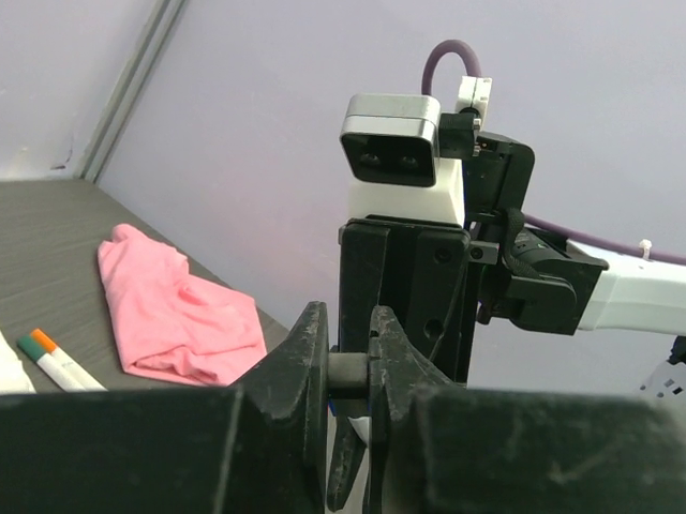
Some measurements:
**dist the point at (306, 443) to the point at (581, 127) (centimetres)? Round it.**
69

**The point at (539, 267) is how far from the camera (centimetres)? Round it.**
30

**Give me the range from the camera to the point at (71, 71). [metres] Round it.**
0.67

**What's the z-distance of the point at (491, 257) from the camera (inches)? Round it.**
9

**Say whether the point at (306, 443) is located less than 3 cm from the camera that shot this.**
no

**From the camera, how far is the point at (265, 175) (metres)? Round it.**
0.76

